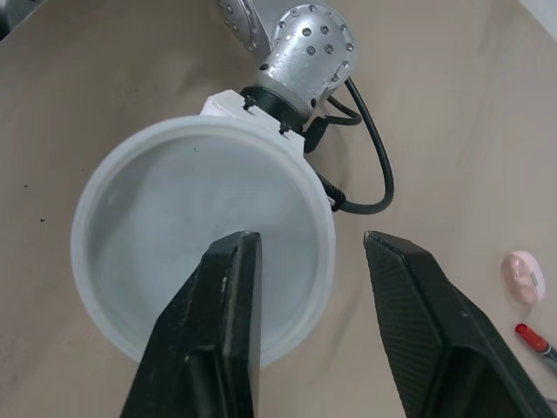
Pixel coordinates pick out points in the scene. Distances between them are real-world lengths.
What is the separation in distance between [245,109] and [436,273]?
0.138 metres

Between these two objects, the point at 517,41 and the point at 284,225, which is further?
the point at 517,41

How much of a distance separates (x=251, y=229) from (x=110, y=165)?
42mm

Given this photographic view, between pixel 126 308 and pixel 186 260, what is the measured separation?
2.1cm

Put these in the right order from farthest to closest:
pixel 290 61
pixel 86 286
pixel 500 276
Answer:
pixel 500 276 → pixel 290 61 → pixel 86 286

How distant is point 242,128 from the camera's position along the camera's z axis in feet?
0.293

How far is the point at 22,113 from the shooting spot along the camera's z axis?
8.21 inches

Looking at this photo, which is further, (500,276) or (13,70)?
(500,276)

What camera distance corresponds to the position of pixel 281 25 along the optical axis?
8.21 inches

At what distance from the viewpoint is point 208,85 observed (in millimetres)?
262

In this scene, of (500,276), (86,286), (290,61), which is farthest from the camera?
(500,276)

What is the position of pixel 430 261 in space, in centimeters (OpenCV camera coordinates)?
(3.3, 1.1, 7.4)

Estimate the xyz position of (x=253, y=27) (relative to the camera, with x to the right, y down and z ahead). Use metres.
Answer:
(-0.016, -0.117, 0.217)

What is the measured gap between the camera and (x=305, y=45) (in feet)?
0.673

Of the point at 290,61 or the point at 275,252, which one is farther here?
the point at 290,61

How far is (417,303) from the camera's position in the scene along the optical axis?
6.5cm

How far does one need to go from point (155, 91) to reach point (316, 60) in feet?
0.389

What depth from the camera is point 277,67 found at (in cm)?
20.3

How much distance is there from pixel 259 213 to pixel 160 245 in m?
0.031

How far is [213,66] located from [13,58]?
0.128 metres

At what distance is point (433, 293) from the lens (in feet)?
0.213

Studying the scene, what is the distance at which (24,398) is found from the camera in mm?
187

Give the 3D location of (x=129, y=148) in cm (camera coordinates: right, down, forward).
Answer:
(-3.5, -1.5, 8.0)
